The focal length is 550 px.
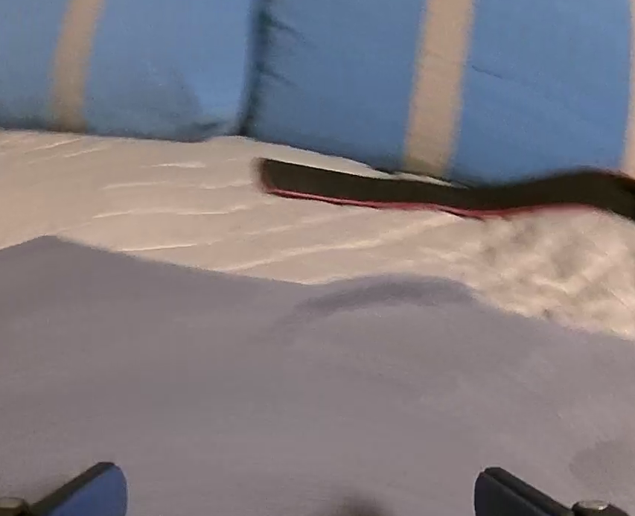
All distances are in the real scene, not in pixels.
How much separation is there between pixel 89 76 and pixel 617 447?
23.53 inches

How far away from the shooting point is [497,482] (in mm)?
117

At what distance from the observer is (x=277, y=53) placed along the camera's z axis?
0.554m

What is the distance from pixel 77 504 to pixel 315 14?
1.747ft

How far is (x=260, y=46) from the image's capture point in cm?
56.9

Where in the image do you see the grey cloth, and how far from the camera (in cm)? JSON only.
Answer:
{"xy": [276, 369], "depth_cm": 23.9}

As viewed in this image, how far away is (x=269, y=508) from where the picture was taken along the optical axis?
0.180 m

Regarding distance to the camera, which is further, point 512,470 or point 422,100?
point 422,100

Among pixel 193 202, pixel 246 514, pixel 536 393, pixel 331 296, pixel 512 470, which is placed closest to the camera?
pixel 246 514

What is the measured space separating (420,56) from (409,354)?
36.3 centimetres

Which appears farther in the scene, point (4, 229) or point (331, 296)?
point (4, 229)

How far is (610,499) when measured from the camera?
0.190 m

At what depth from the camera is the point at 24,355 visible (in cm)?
20.8

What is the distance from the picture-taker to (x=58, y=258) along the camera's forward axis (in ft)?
0.845

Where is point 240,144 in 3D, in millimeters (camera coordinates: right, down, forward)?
(-79, -119, 564)

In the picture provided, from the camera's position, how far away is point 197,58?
0.556 metres

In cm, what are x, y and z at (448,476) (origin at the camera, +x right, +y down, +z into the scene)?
(5.2, 8.5, 20.2)

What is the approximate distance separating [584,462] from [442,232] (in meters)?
0.268
